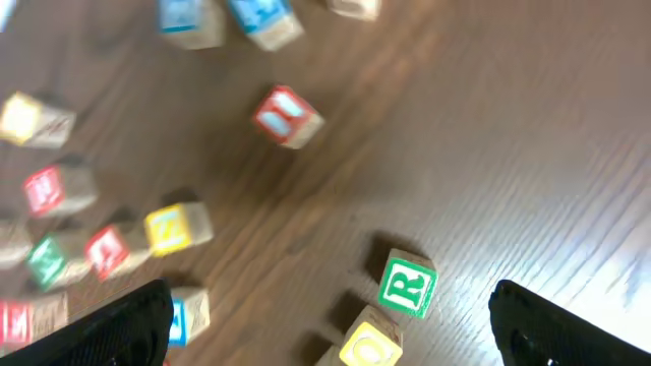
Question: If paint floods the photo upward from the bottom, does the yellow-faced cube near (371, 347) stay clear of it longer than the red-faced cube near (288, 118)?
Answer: no

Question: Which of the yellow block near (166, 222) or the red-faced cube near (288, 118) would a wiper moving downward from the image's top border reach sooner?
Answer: the red-faced cube

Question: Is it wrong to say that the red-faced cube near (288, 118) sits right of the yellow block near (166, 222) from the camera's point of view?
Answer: no

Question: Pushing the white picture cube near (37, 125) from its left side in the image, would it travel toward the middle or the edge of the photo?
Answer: the middle

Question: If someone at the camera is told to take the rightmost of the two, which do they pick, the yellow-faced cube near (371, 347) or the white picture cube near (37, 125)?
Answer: the yellow-faced cube

